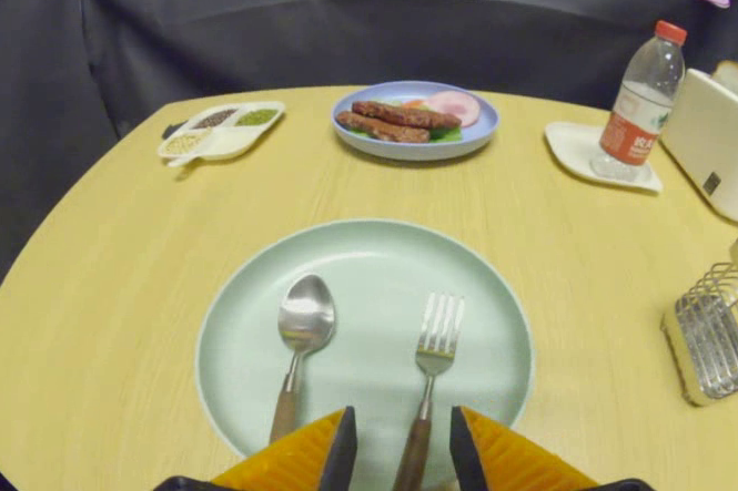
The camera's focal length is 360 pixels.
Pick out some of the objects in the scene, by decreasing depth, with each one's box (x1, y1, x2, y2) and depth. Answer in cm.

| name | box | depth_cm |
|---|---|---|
| white divided sauce dish | [544, 122, 664, 193] | 40.8 |
| blue plate | [330, 81, 501, 161] | 40.6 |
| white divided sauce dish | [158, 101, 285, 162] | 39.3 |
| brown sausage | [352, 101, 461, 129] | 38.0 |
| brown sausage | [336, 111, 429, 143] | 36.8 |
| plastic water bottle | [590, 21, 687, 182] | 24.5 |
| spoon with wooden handle | [270, 274, 336, 443] | 22.9 |

